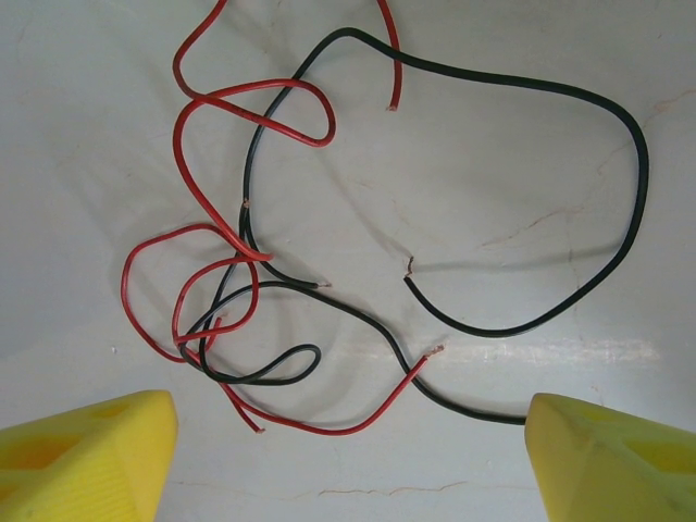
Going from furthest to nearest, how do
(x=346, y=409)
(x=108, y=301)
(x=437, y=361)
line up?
(x=108, y=301) > (x=346, y=409) > (x=437, y=361)

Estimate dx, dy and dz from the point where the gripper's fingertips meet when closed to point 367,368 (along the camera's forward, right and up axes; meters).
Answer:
(0.138, 0.010, -0.024)

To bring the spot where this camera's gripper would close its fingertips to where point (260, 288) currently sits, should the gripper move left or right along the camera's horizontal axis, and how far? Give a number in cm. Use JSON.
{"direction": "left", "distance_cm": 5.0}

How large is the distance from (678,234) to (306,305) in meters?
0.170

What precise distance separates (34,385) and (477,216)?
0.381 metres

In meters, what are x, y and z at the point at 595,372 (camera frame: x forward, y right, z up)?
(0.190, 0.112, -0.050)

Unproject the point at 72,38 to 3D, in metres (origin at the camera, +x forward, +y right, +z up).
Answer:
(0.244, -0.158, 0.128)

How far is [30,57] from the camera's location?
0.258 m

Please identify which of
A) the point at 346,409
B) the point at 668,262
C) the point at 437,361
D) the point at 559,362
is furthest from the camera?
the point at 346,409

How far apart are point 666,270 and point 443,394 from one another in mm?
113

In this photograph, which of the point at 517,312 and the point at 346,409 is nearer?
the point at 517,312

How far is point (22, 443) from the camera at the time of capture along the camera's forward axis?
0.071m

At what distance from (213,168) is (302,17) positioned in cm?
8.9

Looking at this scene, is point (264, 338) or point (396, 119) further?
point (264, 338)

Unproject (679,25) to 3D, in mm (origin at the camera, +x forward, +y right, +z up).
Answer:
(148, 116, 82)

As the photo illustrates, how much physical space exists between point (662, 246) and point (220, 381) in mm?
240

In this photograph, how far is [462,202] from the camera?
0.625ft

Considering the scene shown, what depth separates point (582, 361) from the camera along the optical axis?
0.625 feet

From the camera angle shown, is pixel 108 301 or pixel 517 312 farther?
pixel 108 301

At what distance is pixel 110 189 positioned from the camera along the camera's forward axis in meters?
0.265

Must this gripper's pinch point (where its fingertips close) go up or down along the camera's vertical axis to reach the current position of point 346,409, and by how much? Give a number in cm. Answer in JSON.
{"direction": "down", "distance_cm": 5.1}

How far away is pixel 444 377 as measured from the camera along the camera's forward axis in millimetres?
217

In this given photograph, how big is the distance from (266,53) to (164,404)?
0.567 ft

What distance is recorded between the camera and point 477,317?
0.202m

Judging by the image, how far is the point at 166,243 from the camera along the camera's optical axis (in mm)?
259

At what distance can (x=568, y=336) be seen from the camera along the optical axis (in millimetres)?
190

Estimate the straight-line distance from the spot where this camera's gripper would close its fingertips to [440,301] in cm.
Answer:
12.2
